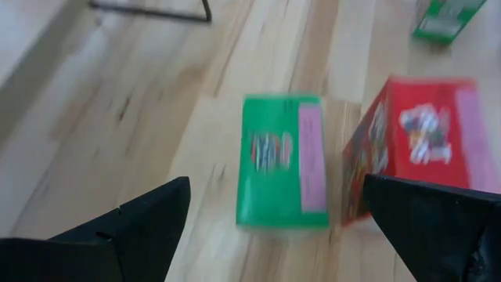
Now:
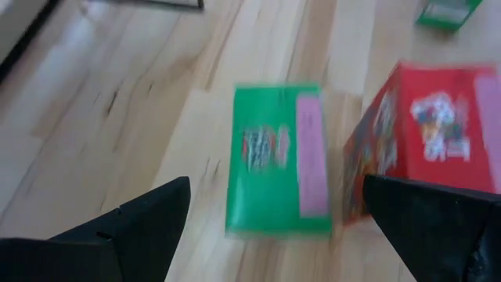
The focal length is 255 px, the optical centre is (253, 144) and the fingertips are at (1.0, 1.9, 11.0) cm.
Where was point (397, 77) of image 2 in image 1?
[388, 90]
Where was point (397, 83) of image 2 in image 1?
[388, 95]
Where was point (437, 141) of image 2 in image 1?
[422, 147]
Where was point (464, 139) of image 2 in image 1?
[446, 145]
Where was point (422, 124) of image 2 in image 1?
[409, 133]
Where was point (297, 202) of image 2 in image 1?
[299, 200]
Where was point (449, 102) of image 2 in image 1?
[433, 113]
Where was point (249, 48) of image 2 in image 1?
[254, 59]
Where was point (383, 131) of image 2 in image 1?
[377, 138]
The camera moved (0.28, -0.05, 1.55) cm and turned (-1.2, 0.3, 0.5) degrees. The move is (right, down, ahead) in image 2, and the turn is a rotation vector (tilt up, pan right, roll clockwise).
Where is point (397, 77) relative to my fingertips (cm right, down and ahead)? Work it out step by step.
Match in image 1: (388, 90)
Lens distortion: small
With the camera's turn undone = (388, 90) rotated by (1.2, -0.3, -0.5) degrees = (386, 83)
Parallax in x = 386 - 397 = -11 px
Pixels from centre = 386 - 253 = 133 px
Depth = (focal length * move right - pixels from centre * move ahead) / parallax = (255 * 0.28 - 133 * 1.55) / (-11) = (71.4 - 206.15) / (-11) = -134.75 / (-11) = 12.2 cm
Right of the camera ~ 7.0 cm
Down from the camera ~ -3.3 cm
Offset = (right, down, depth) - fingertips = (7.0, -3.3, 12.2) - (1.0, 1.9, 11.0) = (6.0, -5.2, 1.2) cm
Between the fingers? no
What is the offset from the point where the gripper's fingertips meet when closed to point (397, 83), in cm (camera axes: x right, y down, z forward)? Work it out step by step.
Match in image 1: (388, 95)
Lens distortion: small
With the camera's turn undone = (388, 95) rotated by (1.2, -0.3, -0.5) degrees = (386, 88)
Parallax in x = 386 - 397 = -11 px
Pixels from centre = 386 - 253 = 133 px
Depth = (focal length * move right - pixels from centre * move ahead) / parallax = (255 * 0.28 - 133 * 1.55) / (-11) = (71.4 - 206.15) / (-11) = -134.75 / (-11) = 12.2 cm
Right of the camera = (x - centre x) * depth / focal length = (397 - 253) * 12.2 / 255 = 6.9 cm
Down from the camera = (y - centre y) * depth / focal length = (83 - 144) * 12.2 / 255 = -2.9 cm
Offset = (right, down, depth) - fingertips = (6.9, -2.9, 12.2) - (1.0, 1.9, 11.0) = (5.9, -4.8, 1.2) cm
Between the fingers? no
